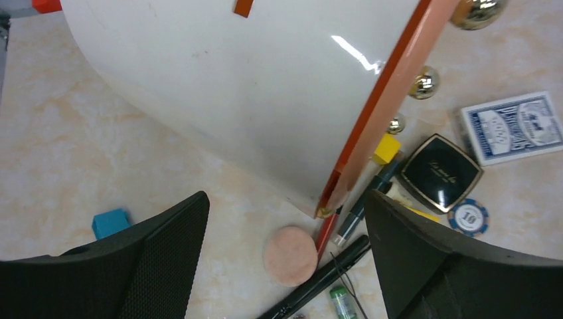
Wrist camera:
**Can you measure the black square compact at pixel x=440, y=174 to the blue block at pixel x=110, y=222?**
14.1 inches.

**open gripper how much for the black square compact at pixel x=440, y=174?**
2.6 inches.

